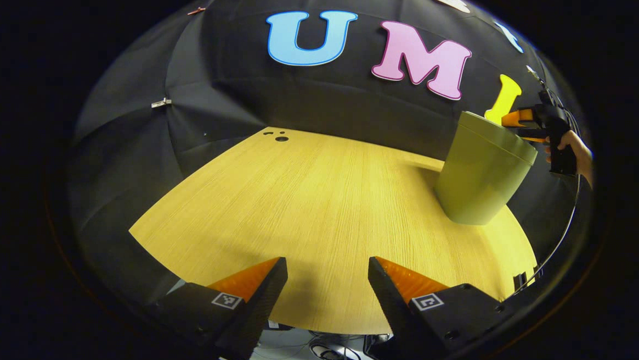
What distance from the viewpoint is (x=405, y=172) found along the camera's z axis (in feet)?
1.83

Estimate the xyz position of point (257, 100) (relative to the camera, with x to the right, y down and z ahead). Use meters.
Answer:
(-0.267, -0.385, 0.647)

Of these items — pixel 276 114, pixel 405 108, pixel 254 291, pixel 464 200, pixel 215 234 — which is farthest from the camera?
pixel 276 114

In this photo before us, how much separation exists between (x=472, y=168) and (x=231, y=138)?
0.91 metres

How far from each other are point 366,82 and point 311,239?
0.59 metres

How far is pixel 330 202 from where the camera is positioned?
0.39m

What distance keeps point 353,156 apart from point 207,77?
772 millimetres

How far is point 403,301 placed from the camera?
7.1 cm

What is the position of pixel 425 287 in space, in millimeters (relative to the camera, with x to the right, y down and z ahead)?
(69, 80, 79)

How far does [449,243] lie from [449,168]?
0.24 meters

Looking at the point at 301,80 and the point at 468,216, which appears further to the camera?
the point at 301,80

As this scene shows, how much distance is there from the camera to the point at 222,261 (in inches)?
9.02

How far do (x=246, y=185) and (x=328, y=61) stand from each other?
53.6 centimetres

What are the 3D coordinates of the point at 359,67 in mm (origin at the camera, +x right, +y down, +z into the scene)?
(132, -447, 484)

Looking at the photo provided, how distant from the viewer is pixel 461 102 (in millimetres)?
444

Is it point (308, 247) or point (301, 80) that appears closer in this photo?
point (308, 247)

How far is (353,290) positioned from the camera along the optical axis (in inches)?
8.39

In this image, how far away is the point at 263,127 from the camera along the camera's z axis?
0.76 meters

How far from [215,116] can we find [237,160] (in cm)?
35.0

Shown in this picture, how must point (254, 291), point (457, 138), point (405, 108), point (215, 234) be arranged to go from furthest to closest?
point (405, 108), point (457, 138), point (215, 234), point (254, 291)

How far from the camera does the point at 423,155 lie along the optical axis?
70.2 cm

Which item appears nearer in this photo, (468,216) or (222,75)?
(468,216)

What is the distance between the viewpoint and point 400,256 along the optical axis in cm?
27.3
